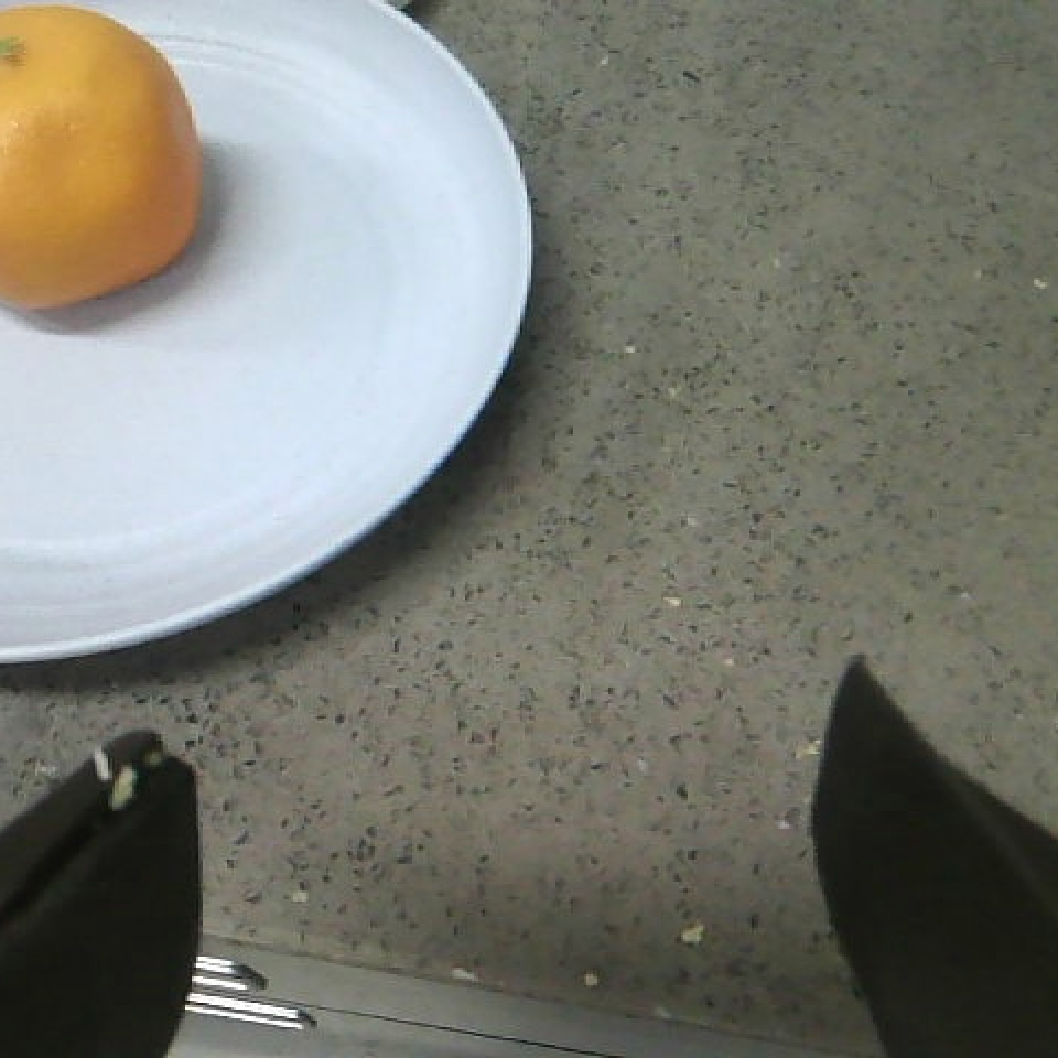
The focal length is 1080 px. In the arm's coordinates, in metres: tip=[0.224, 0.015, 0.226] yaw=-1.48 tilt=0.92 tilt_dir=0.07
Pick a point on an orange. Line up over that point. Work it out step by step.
Orange: pixel (36, 144)
Where the gripper would land: (493, 975)
Gap right in the picture ~ -0.099 m
Gap up in the picture ~ 0.163 m
Picture right, in the arm's axes = (cos(yaw), sin(yaw)) = (cos(-1.48), sin(-1.48)) = (0.091, -0.996)
Picture up, in the arm's axes = (-sin(yaw), cos(yaw)) = (0.996, 0.091)
Move = gap right * picture right + gap up * picture up = -0.099 * (0.091, -0.996) + 0.163 * (0.996, 0.091) = (0.153, 0.113) m
Target = tip + move = (0.224, 0.015) + (0.153, 0.113) = (0.377, 0.128) m
Distance to move = sqrt(0.153**2 + 0.113**2) = 0.190 m
Lined up before moving (within 0.02 m)? 0.190 >= 0.02, so no
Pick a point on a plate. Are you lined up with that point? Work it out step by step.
Plate: pixel (95, 474)
Where the gripper would land: (493, 975)
Gap right in the picture ~ -0.095 m
Gap up in the picture ~ 0.113 m
Picture right, in the arm's axes = (cos(yaw), sin(yaw)) = (cos(-1.48), sin(-1.48)) = (0.091, -0.996)
Picture up, in the arm's axes = (-sin(yaw), cos(yaw)) = (0.996, 0.091)
Move = gap right * picture right + gap up * picture up = -0.095 * (0.091, -0.996) + 0.113 * (0.996, 0.091) = (0.104, 0.105) m
Target = tip + move = (0.224, 0.015) + (0.104, 0.105) = (0.328, 0.120) m
Distance to move = sqrt(0.104**2 + 0.105**2) = 0.148 m
Lined up (within 0.02 m)? 0.148 >= 0.02, so no
